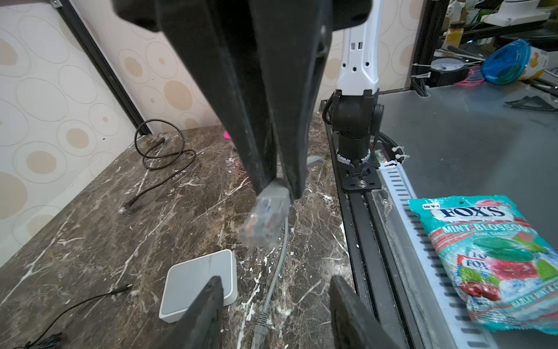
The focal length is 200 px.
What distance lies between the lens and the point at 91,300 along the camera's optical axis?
12.58 inches

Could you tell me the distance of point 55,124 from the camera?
553mm

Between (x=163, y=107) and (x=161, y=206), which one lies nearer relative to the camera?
(x=161, y=206)

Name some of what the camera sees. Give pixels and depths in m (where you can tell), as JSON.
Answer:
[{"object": "grey cable", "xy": [273, 281]}, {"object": "switch", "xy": [199, 278], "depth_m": 0.288}]

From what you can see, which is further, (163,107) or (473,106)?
(163,107)

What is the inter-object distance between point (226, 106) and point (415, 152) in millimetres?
468

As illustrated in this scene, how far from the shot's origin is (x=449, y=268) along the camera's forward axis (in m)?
0.24

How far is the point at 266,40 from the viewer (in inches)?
2.34

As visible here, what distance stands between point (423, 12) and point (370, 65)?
406 mm

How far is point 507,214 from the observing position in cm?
26.8

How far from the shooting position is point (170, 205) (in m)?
0.45

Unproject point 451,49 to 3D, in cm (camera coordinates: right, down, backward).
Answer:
(58.1, -38.6, -64.4)

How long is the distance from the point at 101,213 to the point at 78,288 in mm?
185

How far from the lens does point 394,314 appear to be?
235 millimetres

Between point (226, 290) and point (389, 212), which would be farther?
point (389, 212)

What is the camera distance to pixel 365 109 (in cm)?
32.1

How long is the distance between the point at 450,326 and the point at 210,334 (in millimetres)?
278

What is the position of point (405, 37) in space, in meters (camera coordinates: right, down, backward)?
(0.368, -0.364, -0.555)
